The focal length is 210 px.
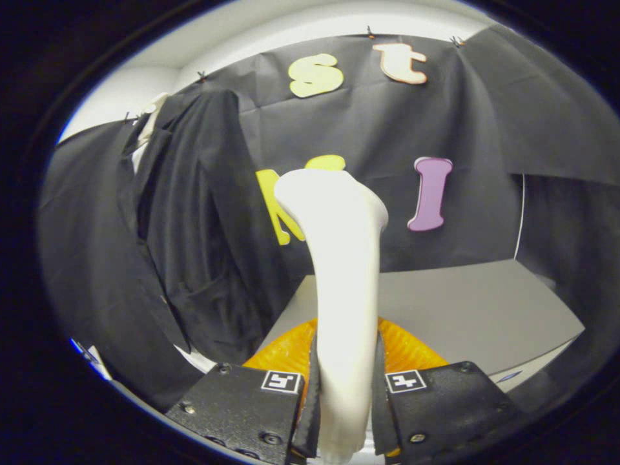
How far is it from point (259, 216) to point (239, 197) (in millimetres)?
49

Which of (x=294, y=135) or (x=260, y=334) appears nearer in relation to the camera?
(x=260, y=334)

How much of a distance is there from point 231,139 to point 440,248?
76.7 centimetres

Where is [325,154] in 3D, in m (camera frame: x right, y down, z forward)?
(0.039, -0.281, 0.620)

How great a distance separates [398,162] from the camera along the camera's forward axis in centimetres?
59.1

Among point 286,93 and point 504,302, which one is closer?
point 504,302

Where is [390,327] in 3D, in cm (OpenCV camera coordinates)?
(4.9, 7.0, 11.5)

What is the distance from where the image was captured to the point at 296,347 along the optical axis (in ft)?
0.33

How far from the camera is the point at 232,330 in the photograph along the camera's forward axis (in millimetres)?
292

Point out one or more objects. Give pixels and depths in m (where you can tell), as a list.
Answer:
- thin white cord [520,213]
- garment steamer [343,271]: 0.113 m
- dark garment [201,219]: 0.269 m
- grey table [478,310]: 0.241 m

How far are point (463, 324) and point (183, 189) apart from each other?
1.560 ft

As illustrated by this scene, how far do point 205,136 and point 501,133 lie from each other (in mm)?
830

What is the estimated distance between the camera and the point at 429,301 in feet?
1.01

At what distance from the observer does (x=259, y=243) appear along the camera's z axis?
1.050 ft

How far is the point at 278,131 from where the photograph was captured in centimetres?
63.3

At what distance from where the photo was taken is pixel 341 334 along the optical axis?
0.10 m

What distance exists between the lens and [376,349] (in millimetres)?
96
